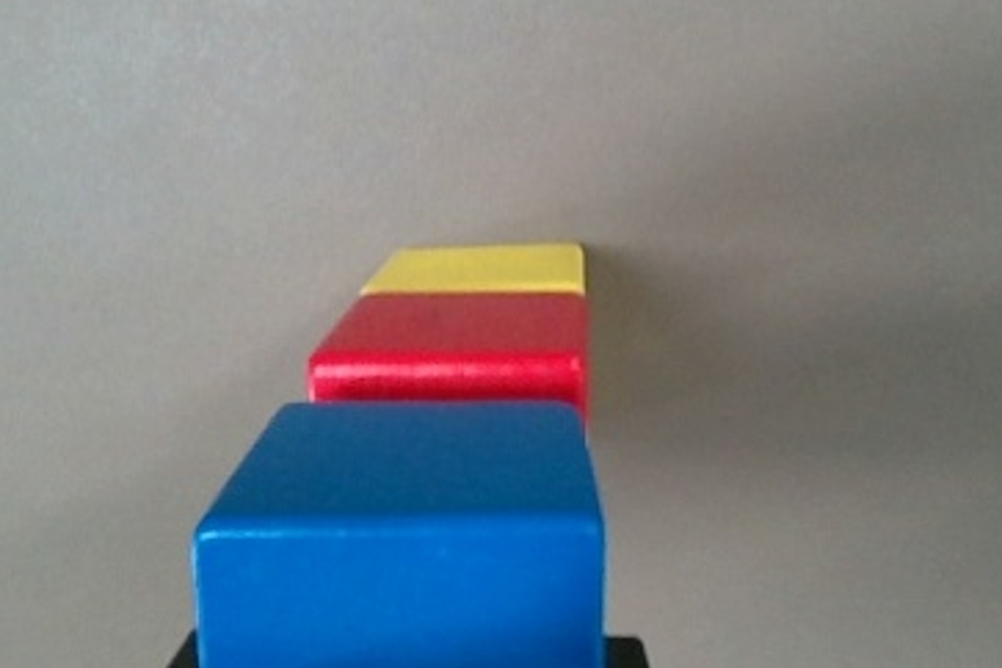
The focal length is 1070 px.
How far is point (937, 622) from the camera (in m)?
0.294
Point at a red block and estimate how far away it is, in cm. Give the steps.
Pixel: (404, 343)
Edge pixels: (316, 353), (586, 353)
Span in the image = 586 - 316 = 270 px
Actual span ~ 4.8 cm
Depth = focal length * actual span / span in the image = 1070 * 4.8 / 270 = 19.0 cm
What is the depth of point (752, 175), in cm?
26.9
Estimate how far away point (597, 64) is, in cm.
26.6
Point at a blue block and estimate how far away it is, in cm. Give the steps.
Pixel: (396, 561)
Edge pixels: (200, 636), (600, 636)
Span in the image = 600 - 200 = 400 px
Actual span ~ 4.9 cm
Depth = focal length * actual span / span in the image = 1070 * 4.9 / 400 = 13.1 cm
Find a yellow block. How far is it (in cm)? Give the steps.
Pixel: (550, 266)
Edge pixels: (382, 269), (583, 269)
Span in the image = 583 - 382 = 201 px
Actual span ~ 5.0 cm
Depth = focal length * actual span / span in the image = 1070 * 5.0 / 201 = 26.6 cm
